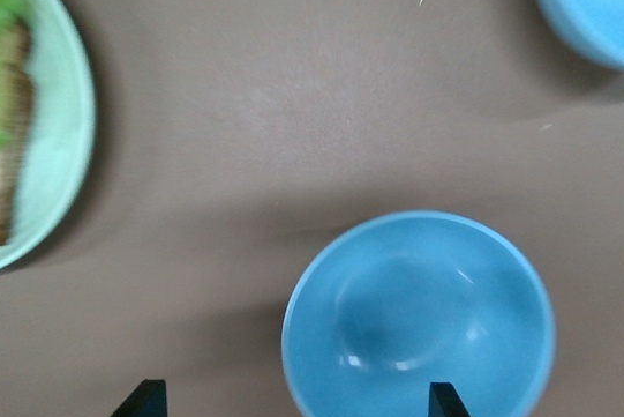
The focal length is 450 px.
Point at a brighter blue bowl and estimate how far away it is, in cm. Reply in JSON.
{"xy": [420, 298], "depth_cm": 26.0}
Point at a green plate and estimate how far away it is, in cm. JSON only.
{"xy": [64, 119], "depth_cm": 24.9}
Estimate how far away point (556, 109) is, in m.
0.259
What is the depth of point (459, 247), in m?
0.239
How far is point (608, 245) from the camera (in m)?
0.270
